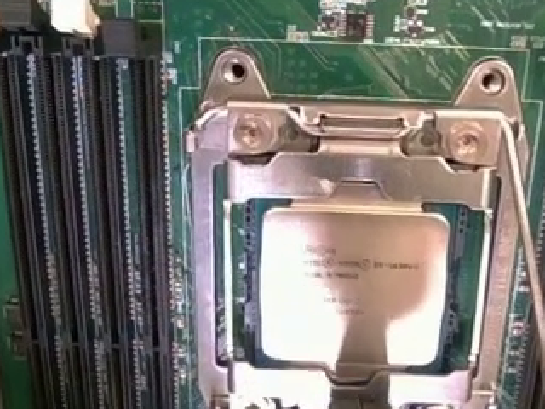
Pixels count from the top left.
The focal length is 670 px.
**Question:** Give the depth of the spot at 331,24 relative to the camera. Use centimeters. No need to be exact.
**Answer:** It's roughly 15 cm from the lens.

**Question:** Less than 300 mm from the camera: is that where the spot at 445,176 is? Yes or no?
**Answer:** Yes

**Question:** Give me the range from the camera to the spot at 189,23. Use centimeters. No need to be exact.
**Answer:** Looks like 15 cm.

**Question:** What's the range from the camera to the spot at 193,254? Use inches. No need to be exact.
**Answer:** About 6 in from the camera.

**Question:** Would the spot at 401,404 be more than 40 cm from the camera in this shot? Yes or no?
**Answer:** No

